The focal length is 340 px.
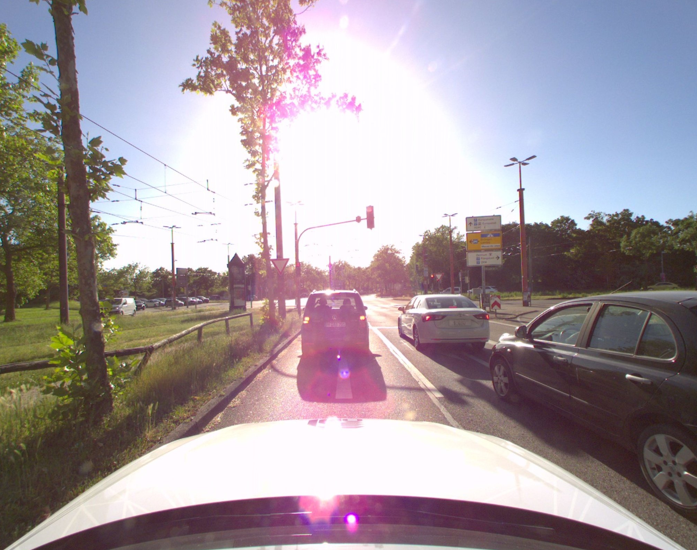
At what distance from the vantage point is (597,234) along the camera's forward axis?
6463 centimetres

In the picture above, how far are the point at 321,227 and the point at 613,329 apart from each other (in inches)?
609

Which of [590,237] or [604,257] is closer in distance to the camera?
[604,257]

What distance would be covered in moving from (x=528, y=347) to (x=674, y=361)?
175cm

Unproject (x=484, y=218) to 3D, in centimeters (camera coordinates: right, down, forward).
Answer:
(883, -361, 2280)

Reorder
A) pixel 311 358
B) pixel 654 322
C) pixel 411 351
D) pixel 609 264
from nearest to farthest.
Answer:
1. pixel 654 322
2. pixel 311 358
3. pixel 411 351
4. pixel 609 264

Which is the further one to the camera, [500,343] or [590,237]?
[590,237]

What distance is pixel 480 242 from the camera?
74.8 ft

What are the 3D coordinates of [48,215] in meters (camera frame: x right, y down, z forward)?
(-21.15, -4.15, 22.69)

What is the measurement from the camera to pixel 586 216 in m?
67.1

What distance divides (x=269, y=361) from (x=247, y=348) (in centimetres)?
117

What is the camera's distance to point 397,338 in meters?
11.0

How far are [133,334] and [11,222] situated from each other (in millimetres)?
18396

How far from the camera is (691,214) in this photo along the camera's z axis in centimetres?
3430

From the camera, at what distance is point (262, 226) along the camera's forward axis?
12371 mm

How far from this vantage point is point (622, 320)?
3321 mm

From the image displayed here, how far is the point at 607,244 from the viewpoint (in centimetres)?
6412

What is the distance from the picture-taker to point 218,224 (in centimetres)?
2178

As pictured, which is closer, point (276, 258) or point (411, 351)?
point (411, 351)

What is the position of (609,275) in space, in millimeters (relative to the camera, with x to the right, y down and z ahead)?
(46046, 194, 62663)

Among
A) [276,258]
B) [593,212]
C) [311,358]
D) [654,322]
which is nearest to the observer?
[654,322]

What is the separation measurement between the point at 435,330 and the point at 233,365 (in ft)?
15.6

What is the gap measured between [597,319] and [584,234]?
75.0m
